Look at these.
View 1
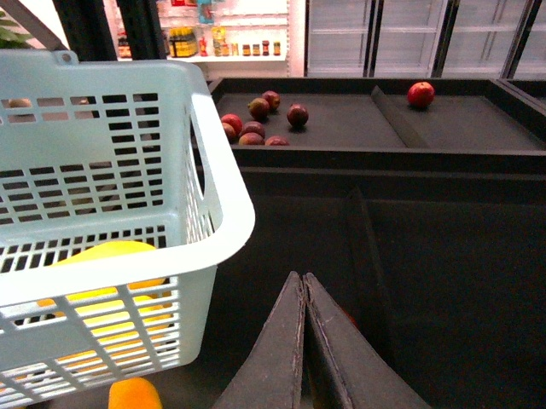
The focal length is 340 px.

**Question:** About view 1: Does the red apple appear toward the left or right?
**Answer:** Right.

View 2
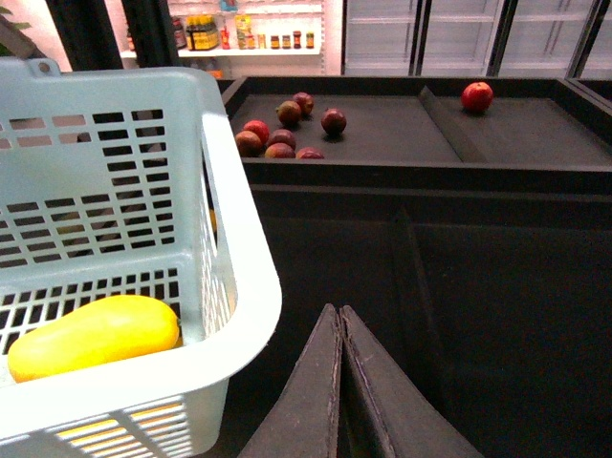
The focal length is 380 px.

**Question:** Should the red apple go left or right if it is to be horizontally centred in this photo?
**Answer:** Left.

